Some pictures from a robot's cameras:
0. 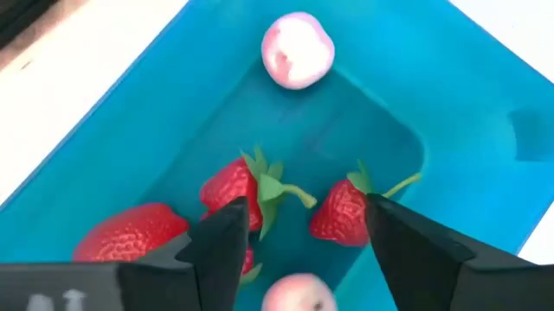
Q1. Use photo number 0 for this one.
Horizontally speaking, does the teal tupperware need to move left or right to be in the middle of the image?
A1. left

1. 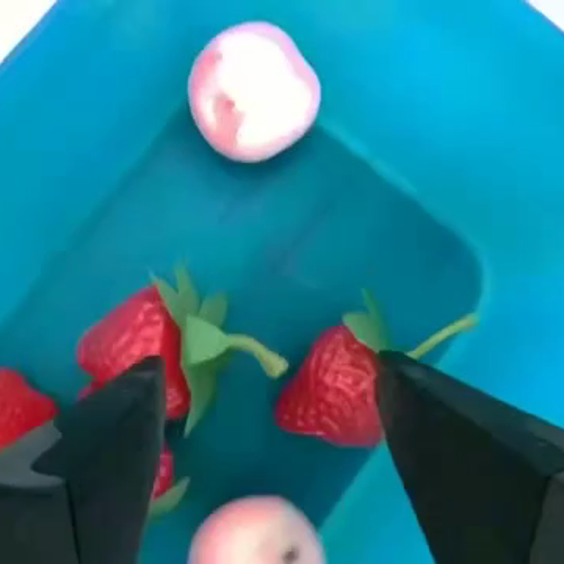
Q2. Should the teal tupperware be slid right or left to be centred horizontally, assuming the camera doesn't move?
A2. left

